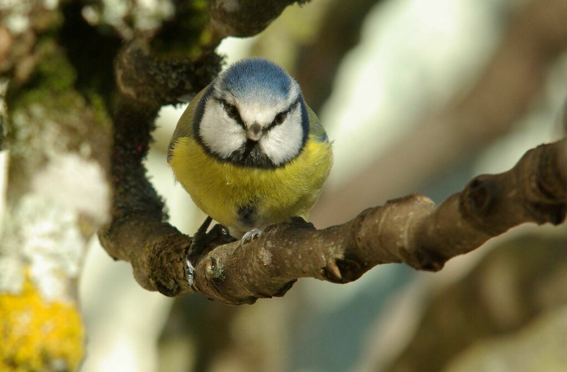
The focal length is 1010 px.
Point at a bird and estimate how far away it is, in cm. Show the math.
Pixel: (251, 149)
Edges: (243, 59), (256, 236)
Size in the image = √((256 - 243)² + (236 - 59)²) = 177 px
True size ≈ 5.8 cm
Depth = focal length · true size / size in the image = 1010 · 5.8 / 177 = 33.1 cm
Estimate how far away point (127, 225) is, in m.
0.328
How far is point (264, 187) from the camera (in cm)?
32.6
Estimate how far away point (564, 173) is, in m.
0.199
